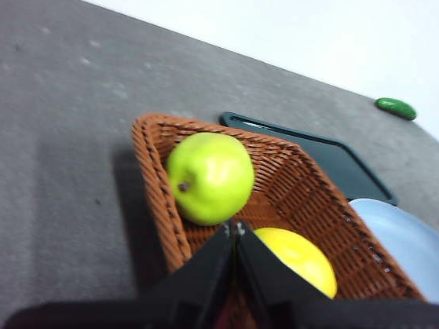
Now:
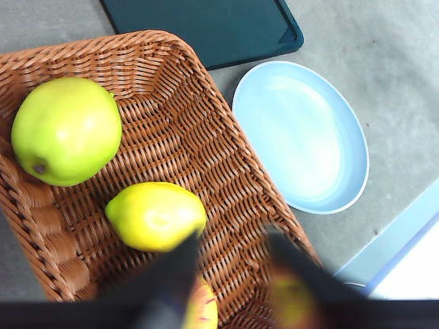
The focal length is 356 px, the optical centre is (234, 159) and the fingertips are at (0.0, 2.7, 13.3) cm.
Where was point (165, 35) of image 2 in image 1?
[287, 141]
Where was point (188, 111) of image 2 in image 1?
[302, 206]
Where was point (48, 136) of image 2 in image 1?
[203, 154]
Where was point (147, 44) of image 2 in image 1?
[272, 145]
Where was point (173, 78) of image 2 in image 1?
[290, 179]
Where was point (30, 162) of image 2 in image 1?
[178, 178]
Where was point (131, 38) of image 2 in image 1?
[260, 137]
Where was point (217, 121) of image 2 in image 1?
[336, 211]
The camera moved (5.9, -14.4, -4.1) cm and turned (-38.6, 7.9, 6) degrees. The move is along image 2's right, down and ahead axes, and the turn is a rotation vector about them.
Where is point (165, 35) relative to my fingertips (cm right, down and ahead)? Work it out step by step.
In image 1: (287, 141)
Lens distortion: small
Corrected for the turn = (287, 141) rotated by (38.6, -7.9, -6) degrees = (226, -159)
Parallax in y = -159 - 35 = -194 px
Pixels from centre = -159 - 159 = -318 px
Depth = (focal length × move down - pixels from centre × move ahead) / parallax = (356 × (-14.4) - (-318) × (-4.1)) / (-194) = (-5126.4 - 1303.8) / (-194) = -6430.2 / (-194) = 33.1 cm
Right of the camera = (x - centre x) × depth / focal length = (165 - 234) × 33.1 / 356 = -6.4 cm
Down from the camera = (y - centre y) × depth / focal length = (35 - 159) × 33.1 / 356 = -11.5 cm
From the fingertips = (right, down, depth) - fingertips = (-6.4, -11.5, 33.1) - (0.0, 2.7, 13.3) = (-6.4, -14.2, 19.8) cm
Between the fingers? no
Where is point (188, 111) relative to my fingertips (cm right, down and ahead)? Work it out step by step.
In image 1: (302, 206)
Lens distortion: small
Corrected for the turn = (302, 206) rotated by (38.6, -7.9, -6) degrees = (248, -60)
Parallax in y = -60 - 111 = -171 px
Pixels from centre = -60 - 159 = -219 px
Depth = (focal length × move down - pixels from centre × move ahead) / parallax = (356 × (-14.4) - (-219) × (-4.1)) / (-171) = (-5126.4 - 897.9) / (-171) = -6024.3 / (-171) = 35.2 cm
Right of the camera = (x - centre x) × depth / focal length = (188 - 234) × 35.2 / 356 = -4.5 cm
Down from the camera = (y - centre y) × depth / focal length = (111 - 159) × 35.2 / 356 = -4.7 cm
From the fingertips = (right, down, depth) - fingertips = (-4.5, -4.7, 35.2) - (0.0, 2.7, 13.3) = (-4.5, -7.4, 21.9) cm
Between the fingers? no
